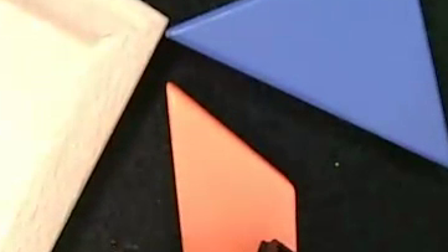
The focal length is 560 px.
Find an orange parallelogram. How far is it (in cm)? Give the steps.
Pixel: (227, 206)
Edge pixels: (180, 223), (296, 212)
Apparent size = sqrt((296 - 180)^2 + (223 - 212)^2) = 117 px
True size ≈ 2.6 cm
Depth = focal length * true size / apparent size = 560 * 2.6 / 117 = 12.4 cm
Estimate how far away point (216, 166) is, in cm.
12.3
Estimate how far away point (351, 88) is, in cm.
11.6
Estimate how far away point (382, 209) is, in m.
0.133
